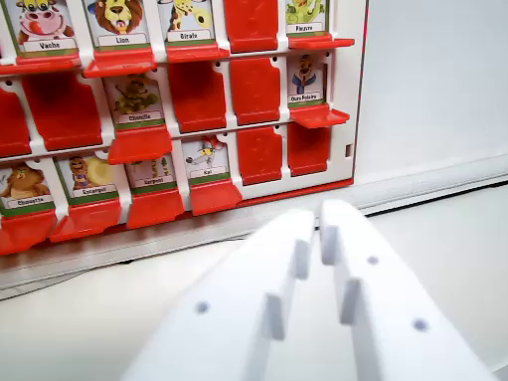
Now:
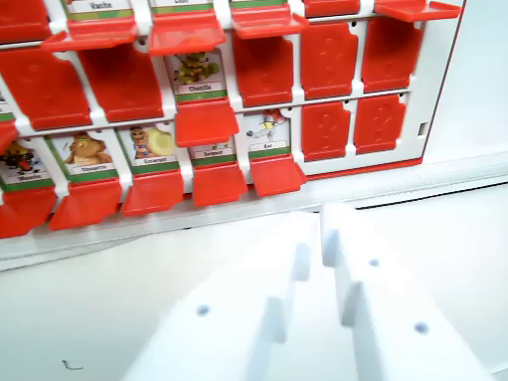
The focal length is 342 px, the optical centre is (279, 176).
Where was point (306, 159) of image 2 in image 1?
[244, 183]
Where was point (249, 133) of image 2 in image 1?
[188, 160]
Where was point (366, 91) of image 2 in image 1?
[292, 116]
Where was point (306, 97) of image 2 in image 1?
[239, 123]
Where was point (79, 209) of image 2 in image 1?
[9, 239]
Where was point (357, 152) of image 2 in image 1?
[292, 174]
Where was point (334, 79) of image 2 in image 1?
[262, 105]
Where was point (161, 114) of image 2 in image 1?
[100, 141]
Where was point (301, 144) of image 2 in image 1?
[239, 168]
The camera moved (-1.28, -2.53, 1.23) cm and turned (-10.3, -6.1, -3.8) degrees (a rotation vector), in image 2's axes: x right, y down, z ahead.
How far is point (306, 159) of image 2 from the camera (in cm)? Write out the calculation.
In image 1: (244, 183)
Lens distortion: small
Corrected for the turn = (244, 183) rotated by (10.3, 6.1, 3.8) degrees = (282, 120)
Disparity in y = 120 − 159 = -39 px
Pixels from centre = 120 − 176 = -56 px
Depth = (focal length × move down − pixels from centre × move ahead) ÷ disparity = (342 × (-2.53) − (-56) × 1.23) ÷ (-39) = (-865.26 − (-68.88)) ÷ (-39) = -796.38 ÷ (-39) = 20.4 cm
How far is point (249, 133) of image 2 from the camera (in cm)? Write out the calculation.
In image 1: (188, 160)
Lens distortion: small
Corrected for the turn = (188, 160) rotated by (10.3, 6.1, 3.8) degrees = (228, 93)
Disparity in y = 93 − 133 = -40 px
Pixels from centre = 93 − 176 = -83 px
Depth = (focal length × move down − pixels from centre × move ahead) ÷ disparity = (342 × (-2.53) − (-83) × 1.23) ÷ (-40) = (-865.26 − (-102.09)) ÷ (-40) = -763.17 ÷ (-40) = 19.1 cm
